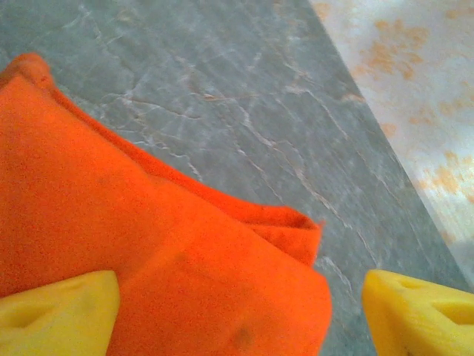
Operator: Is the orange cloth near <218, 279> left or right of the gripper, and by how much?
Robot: Just about 0.011 m to the left.
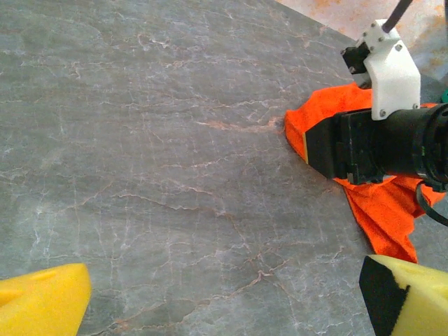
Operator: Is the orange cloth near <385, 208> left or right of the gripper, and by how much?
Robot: Just about 0.194 m to the right.
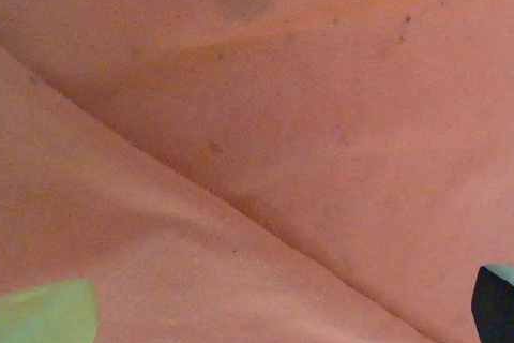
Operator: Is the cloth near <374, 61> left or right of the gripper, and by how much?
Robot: Just about 0.030 m to the right.
